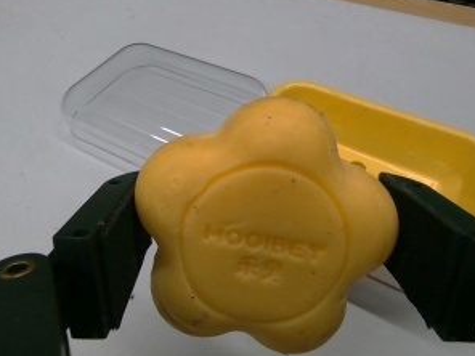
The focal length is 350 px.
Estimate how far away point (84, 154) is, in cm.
23.4
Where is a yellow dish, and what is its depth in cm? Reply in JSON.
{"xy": [390, 141], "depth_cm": 20.8}
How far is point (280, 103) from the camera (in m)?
0.071
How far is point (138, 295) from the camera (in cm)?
17.6
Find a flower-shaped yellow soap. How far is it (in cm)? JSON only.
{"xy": [267, 217], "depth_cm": 7.0}
